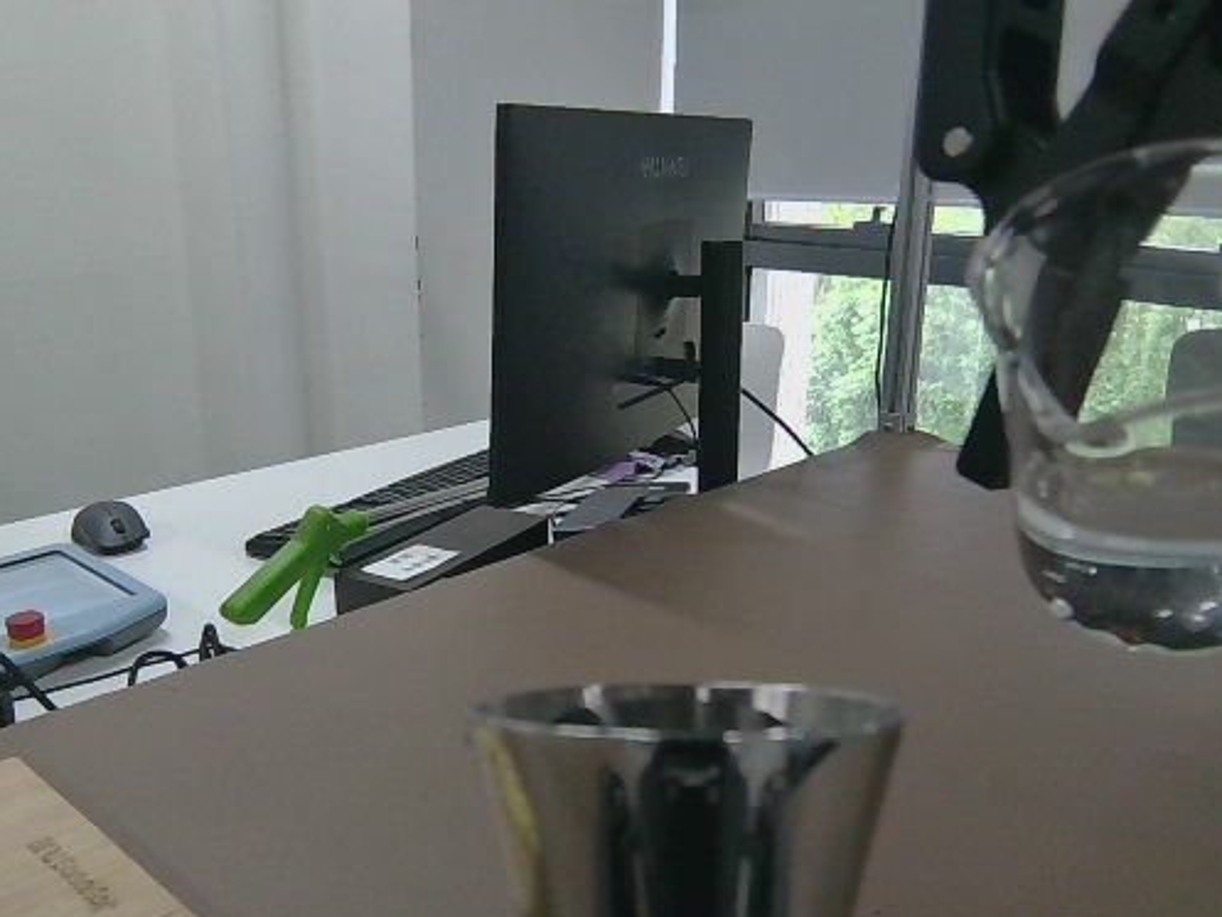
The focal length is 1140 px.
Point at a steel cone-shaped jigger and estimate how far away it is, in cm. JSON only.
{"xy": [687, 824], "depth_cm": 10.4}
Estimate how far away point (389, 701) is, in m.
0.680
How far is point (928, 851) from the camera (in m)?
0.542
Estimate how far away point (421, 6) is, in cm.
223.0
